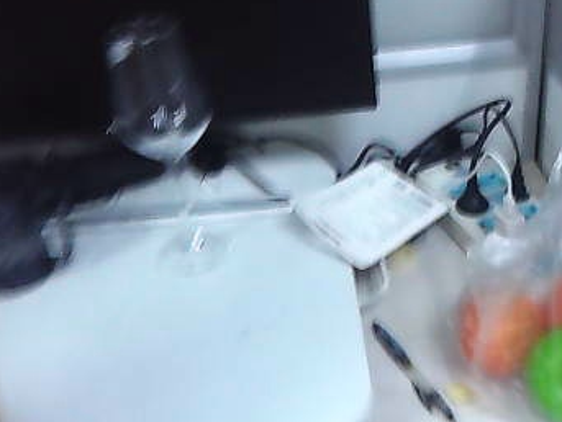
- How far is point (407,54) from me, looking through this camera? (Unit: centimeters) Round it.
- Around 89 cm.
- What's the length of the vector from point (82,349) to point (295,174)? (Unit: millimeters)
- They're about 320 mm apart.
